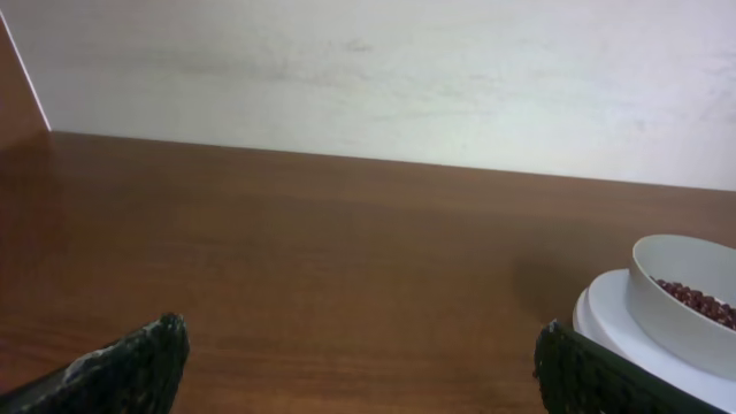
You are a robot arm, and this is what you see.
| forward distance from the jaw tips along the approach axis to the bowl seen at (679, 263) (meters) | 0.19 |
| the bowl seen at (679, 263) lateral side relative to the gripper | right |
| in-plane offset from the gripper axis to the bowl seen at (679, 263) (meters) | right 0.26, down 0.11 |
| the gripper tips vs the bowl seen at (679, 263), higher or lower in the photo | lower |
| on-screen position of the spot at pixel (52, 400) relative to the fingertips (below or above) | below |
